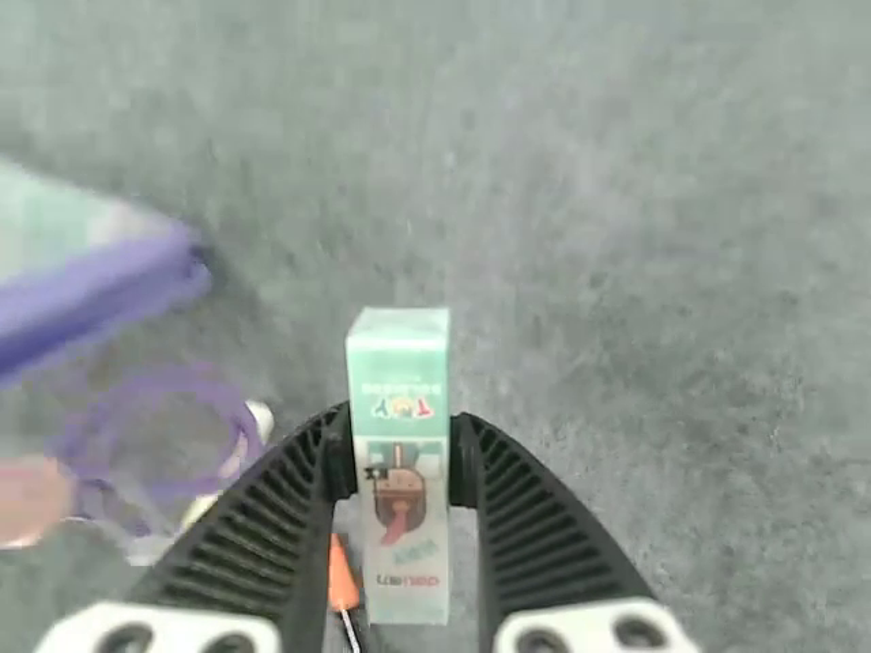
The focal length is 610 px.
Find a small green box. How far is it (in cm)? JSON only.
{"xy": [398, 346], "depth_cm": 11.3}
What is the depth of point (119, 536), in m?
0.227
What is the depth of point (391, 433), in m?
0.118
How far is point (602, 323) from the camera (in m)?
0.257
